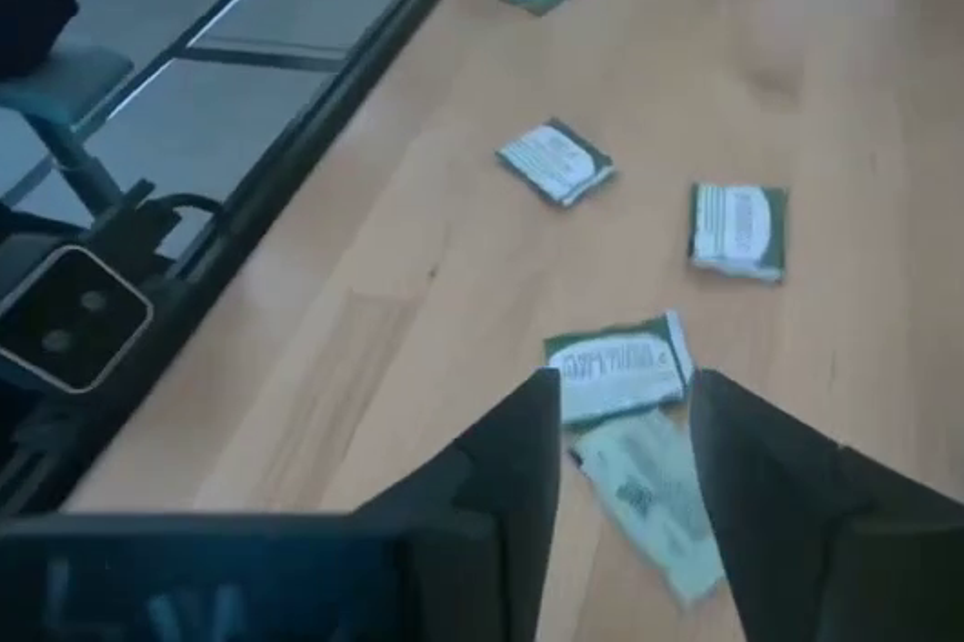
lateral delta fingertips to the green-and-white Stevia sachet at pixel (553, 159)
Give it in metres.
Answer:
0.019 metres to the left
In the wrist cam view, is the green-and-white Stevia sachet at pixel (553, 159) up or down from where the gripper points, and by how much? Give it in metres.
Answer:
0.026 metres up
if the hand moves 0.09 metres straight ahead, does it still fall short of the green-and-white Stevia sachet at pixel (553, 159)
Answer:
yep
